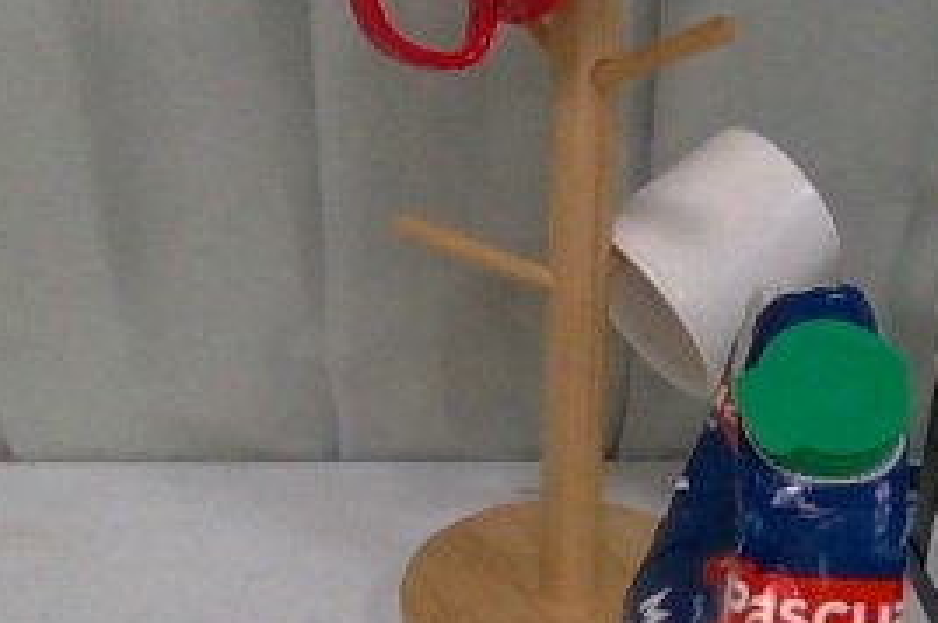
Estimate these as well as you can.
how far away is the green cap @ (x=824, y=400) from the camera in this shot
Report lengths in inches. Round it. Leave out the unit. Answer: 10
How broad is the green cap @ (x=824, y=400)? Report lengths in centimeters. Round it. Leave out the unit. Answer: 3
